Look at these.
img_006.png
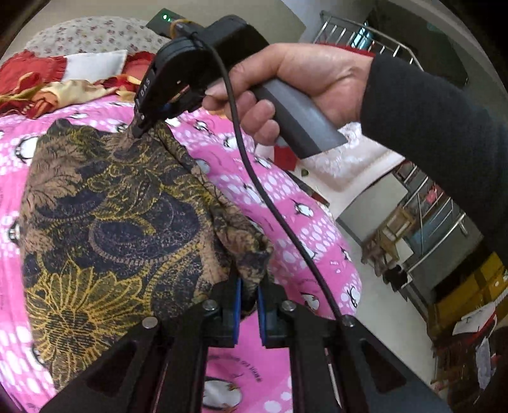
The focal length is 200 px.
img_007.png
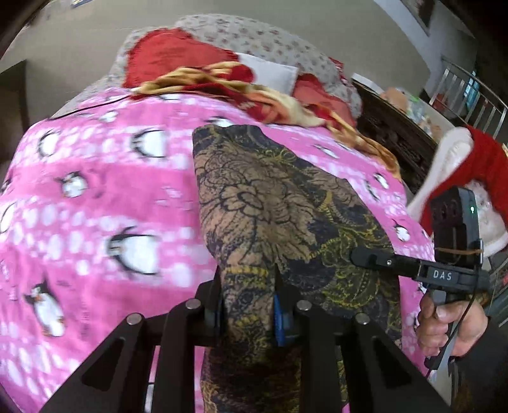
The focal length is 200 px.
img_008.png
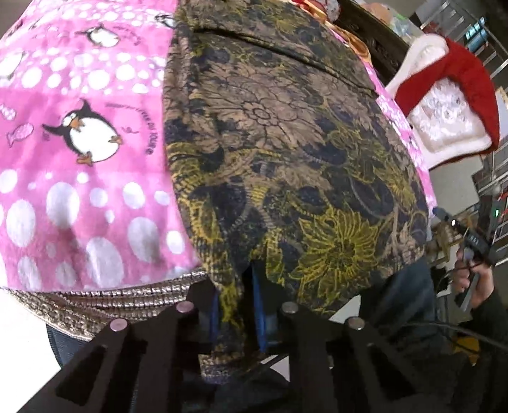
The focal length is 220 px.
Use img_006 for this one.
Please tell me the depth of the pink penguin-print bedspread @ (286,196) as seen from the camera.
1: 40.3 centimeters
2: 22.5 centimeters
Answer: 1
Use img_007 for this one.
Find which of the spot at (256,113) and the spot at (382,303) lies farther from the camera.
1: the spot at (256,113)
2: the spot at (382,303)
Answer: 1
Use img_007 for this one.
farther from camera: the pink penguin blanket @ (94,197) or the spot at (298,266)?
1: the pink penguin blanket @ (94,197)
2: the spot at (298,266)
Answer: 1
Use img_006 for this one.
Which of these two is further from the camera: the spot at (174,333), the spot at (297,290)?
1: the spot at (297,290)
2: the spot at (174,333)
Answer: 1
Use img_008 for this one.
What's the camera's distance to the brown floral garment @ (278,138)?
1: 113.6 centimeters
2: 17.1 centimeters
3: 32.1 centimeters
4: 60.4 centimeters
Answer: 2
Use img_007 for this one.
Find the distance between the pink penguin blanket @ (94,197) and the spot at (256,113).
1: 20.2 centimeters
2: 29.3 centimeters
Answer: 2
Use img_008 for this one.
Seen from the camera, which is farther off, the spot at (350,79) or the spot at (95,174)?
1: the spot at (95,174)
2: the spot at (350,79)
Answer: 2
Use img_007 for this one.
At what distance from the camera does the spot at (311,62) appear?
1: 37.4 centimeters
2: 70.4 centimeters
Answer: 2
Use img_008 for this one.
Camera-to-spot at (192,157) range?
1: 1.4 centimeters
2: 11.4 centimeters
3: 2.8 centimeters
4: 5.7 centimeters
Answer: 2
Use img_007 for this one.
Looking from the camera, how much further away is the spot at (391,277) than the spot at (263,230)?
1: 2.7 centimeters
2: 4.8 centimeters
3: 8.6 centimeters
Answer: 2
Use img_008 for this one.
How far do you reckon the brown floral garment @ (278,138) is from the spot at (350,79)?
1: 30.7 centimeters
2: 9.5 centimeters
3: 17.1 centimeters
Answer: 1
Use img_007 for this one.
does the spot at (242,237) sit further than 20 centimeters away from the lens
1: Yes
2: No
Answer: 2
